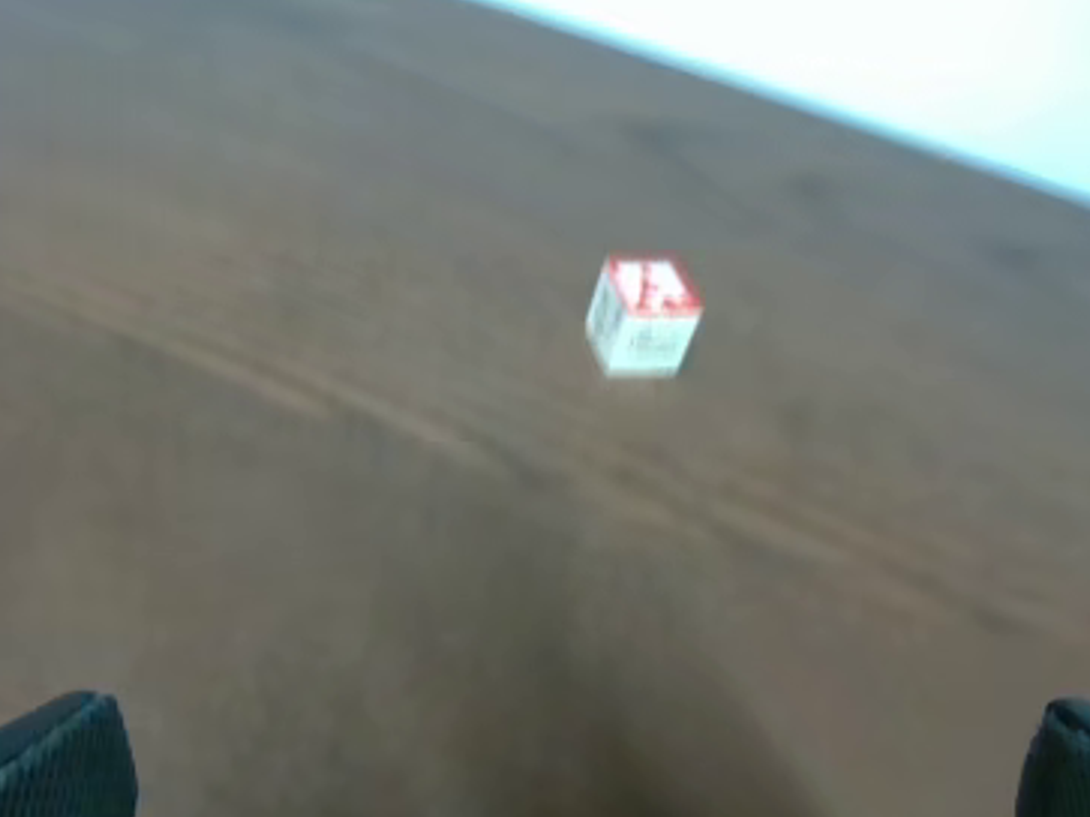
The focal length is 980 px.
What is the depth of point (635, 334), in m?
0.350
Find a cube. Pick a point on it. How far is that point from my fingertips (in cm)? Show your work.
Where the fingertips would meet: pixel (559, 753), depth ≈ 9.5 cm
Cube: pixel (644, 310), depth ≈ 34.3 cm
Ahead = object depth − fingertip depth = 34.3 − 9.5 = 24.8 cm
Right of the fingertips ≈ 2.7 cm
Down from the fingertips ≈ -6.8 cm
Distance = √(ahead² + right² + down²) = √(24.8² + 2.7² + (-6.8)²) = 25.9 cm
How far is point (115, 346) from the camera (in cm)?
31.5
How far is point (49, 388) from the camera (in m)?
0.297
